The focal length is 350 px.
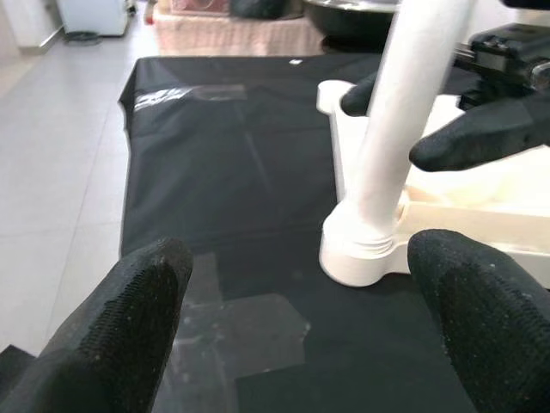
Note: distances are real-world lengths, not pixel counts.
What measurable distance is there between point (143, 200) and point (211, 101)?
247 millimetres

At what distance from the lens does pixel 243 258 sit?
1.002ft

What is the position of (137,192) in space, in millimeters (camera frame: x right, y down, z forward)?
(-154, -14, 371)

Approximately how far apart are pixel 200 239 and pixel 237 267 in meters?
0.048

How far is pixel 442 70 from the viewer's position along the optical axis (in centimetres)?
19.1

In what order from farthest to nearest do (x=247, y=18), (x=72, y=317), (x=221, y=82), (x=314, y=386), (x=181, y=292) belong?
(x=247, y=18) → (x=221, y=82) → (x=314, y=386) → (x=181, y=292) → (x=72, y=317)

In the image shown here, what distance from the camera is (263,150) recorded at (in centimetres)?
45.1

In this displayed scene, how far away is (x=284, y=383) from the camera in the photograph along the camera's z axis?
0.224 metres

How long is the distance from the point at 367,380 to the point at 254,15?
116.9cm

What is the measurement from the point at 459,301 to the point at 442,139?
102 mm

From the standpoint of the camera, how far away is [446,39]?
0.180 m

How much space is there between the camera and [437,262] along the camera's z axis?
0.286 feet

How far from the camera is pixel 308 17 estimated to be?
101.4 centimetres

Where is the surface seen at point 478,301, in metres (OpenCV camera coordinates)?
(0.040, 0.020, 0.072)

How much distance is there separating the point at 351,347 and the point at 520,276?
197mm

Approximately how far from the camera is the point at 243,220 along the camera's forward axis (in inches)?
13.54

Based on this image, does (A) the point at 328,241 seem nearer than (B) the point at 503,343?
No

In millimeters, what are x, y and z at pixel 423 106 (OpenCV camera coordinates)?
(82, -57, 202)

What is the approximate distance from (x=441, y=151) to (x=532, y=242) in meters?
0.191

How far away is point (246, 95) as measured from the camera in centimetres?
58.0

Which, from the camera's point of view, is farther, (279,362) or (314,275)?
(314,275)

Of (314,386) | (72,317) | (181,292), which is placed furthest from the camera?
(314,386)

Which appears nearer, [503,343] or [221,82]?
[503,343]
